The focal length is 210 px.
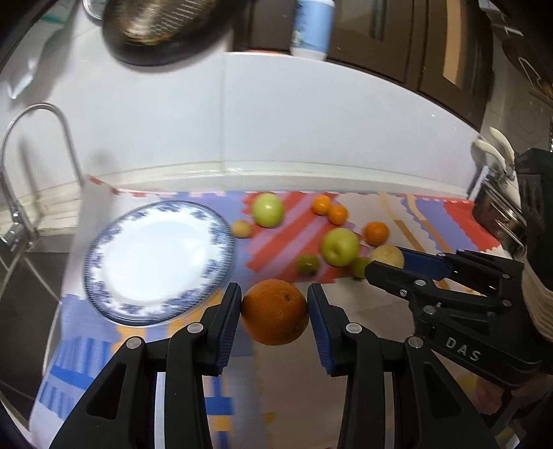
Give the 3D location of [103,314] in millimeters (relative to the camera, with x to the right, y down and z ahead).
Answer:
(-182, 86, 160)

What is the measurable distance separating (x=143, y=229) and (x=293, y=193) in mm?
259

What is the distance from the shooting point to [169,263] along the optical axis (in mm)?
241

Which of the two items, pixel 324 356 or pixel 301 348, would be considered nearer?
pixel 324 356

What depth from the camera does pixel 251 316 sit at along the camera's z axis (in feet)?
0.339

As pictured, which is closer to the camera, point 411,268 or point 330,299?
point 411,268

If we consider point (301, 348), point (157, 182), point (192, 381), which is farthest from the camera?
point (157, 182)

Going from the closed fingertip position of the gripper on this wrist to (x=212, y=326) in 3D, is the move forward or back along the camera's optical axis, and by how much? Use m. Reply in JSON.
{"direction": "back", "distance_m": 0.053}

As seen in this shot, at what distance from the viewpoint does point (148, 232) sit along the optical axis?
0.276m

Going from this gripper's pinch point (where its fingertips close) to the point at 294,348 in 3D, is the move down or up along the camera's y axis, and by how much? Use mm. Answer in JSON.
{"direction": "down", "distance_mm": 74}

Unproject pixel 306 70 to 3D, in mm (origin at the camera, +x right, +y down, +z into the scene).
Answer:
(50, -249, 249)

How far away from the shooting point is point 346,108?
297 millimetres

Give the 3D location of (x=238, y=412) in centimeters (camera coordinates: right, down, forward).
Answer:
(-3.0, 14.9, 13.0)

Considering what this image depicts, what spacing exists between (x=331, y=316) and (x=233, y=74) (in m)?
0.323

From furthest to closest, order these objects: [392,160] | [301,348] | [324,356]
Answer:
[392,160] > [301,348] > [324,356]

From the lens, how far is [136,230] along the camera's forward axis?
10.78 inches

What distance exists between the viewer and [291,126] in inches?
12.30

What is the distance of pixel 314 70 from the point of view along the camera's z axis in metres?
0.250

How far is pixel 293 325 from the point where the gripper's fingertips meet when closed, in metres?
0.033

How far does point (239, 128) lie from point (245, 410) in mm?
360

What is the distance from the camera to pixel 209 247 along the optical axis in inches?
10.31

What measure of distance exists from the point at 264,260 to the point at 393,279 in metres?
0.165

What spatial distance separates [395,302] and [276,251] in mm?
170

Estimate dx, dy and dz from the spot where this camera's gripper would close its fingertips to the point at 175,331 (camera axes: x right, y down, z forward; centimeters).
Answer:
(-9.7, 6.1, 4.8)

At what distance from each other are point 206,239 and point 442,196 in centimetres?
58.8

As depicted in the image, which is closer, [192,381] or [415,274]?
[192,381]

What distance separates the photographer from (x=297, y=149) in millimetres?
341
